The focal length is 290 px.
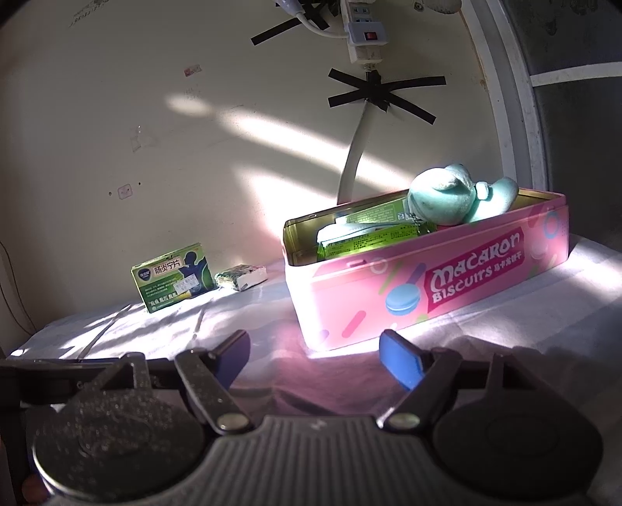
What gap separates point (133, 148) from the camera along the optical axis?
426 mm

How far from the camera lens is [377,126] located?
1.487ft

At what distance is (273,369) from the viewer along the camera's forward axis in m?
0.21

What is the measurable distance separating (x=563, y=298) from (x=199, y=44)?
0.63 meters

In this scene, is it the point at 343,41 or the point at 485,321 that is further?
the point at 343,41

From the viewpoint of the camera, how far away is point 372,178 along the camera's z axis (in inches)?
19.07

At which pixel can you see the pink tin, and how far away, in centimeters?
(428, 288), 21.0 centimeters

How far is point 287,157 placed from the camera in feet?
1.52

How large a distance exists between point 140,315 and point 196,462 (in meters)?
0.46

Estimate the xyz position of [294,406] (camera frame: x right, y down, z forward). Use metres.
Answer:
(-0.015, 0.085, 0.164)

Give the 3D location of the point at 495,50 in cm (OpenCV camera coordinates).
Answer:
(34.2, -42.3, 36.0)

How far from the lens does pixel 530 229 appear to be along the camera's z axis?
0.21m

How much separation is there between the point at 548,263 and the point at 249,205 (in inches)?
17.72

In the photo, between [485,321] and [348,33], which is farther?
[348,33]

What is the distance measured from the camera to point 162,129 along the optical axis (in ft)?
1.38

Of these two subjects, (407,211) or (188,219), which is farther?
(188,219)

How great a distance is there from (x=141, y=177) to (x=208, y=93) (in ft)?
0.64

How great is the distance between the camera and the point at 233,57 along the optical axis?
15.37 inches
